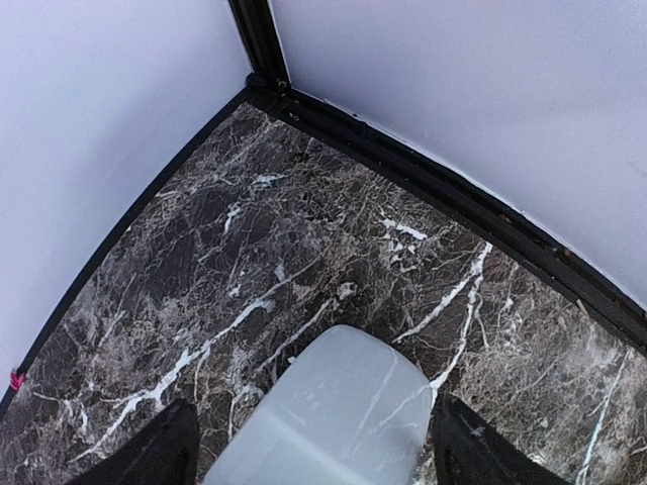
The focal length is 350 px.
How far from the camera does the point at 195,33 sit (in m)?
0.29

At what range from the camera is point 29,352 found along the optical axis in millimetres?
298

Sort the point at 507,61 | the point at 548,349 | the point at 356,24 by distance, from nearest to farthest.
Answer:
the point at 507,61 → the point at 548,349 → the point at 356,24

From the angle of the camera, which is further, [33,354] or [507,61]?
[33,354]

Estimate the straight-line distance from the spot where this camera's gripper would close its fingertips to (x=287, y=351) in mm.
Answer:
173

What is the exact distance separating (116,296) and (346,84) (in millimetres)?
327

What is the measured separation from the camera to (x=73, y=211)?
0.29 meters

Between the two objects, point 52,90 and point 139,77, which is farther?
point 139,77

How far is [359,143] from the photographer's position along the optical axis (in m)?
0.34

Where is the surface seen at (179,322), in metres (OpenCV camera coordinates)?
(-0.118, 0.069, 0.283)

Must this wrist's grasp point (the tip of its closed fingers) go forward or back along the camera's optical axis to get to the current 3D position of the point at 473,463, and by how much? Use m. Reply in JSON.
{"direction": "back", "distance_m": 0.034}

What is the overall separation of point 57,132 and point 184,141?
156 mm

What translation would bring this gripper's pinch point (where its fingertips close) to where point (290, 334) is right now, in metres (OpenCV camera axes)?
(-0.019, 0.020, 0.173)

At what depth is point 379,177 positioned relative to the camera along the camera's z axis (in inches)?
12.02

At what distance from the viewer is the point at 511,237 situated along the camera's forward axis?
28.2cm

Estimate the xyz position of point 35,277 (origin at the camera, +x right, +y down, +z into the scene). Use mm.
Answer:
(-292, 36, 281)

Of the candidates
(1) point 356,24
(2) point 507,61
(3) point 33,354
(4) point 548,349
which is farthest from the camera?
(3) point 33,354

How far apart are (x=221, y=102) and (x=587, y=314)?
45.1cm

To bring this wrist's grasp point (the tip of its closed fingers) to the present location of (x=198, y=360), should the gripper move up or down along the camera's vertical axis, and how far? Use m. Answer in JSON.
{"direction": "down", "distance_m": 0.046}

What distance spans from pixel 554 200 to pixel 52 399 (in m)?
0.55

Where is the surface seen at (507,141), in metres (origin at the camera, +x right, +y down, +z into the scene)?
(0.171, -0.089, 0.264)

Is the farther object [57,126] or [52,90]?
[57,126]

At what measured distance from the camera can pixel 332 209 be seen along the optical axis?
300 millimetres

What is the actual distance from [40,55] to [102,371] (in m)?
0.28

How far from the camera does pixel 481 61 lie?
0.22 meters

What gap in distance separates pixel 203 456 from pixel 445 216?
28.7 cm

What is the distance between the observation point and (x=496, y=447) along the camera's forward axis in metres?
0.06
